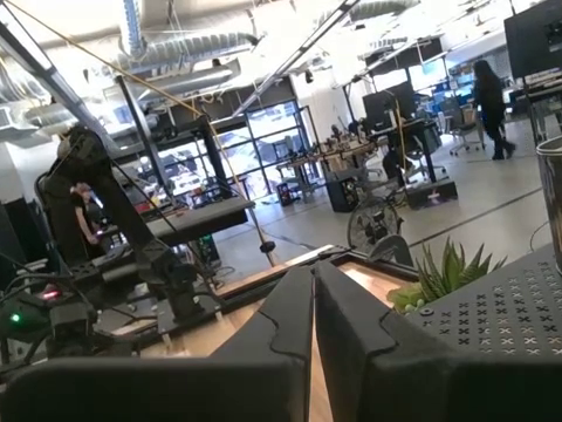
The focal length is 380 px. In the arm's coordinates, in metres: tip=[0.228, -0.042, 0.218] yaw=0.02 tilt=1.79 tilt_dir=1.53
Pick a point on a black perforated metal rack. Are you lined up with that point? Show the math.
Black perforated metal rack: at (521, 314)
Where the gripper would land if it went straight down: below the image
Error right in the image ≈ 0.119 m
Error up in the image ≈ 0.122 m
Image right, in the arm's axes = (cos(yaw), sin(yaw)) = (cos(0.02), sin(0.02)) = (1.000, 0.020)
Image up, in the arm's axes = (-sin(yaw), cos(yaw)) = (-0.020, 1.000)
Move = error right × image right + error up × image up = 0.119 × (1.000, 0.020) + 0.122 × (-0.020, 1.000) = (0.117, 0.124) m
Goal = tip + move = (0.228, -0.042) + (0.117, 0.124) = (0.345, 0.082) m
Distance to move = √(0.117² + 0.124²) = 0.170 m
Lined up (within 0.02 m)? 0.170 ≥ 0.02, so no
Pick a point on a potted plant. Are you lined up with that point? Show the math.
Potted plant: at (440, 281)
Where the gripper would land if it went straight down: below the image
Error right in the image ≈ 0.129 m
Error up in the image ≈ 0.282 m
Image right, in the arm's axes = (cos(yaw), sin(yaw)) = (cos(0.02), sin(0.02)) = (1.000, 0.020)
Image up, in the arm's axes = (-sin(yaw), cos(yaw)) = (-0.020, 1.000)
Move = error right × image right + error up × image up = 0.129 × (1.000, 0.020) + 0.282 × (-0.020, 1.000) = (0.123, 0.285) m
Goal = tip + move = (0.228, -0.042) + (0.123, 0.285) = (0.351, 0.243) m
Distance to move = √(0.123² + 0.285²) = 0.310 m
Lined up (within 0.02 m)? 0.310 ≥ 0.02, so no
